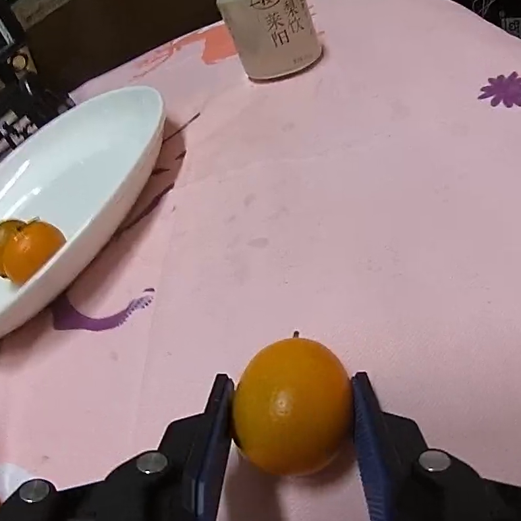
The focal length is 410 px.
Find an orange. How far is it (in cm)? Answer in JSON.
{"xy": [292, 407], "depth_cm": 10.1}
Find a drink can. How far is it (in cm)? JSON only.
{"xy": [271, 22], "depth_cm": 24.6}
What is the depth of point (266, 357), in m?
0.11
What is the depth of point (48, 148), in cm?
32.2
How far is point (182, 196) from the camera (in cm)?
22.1
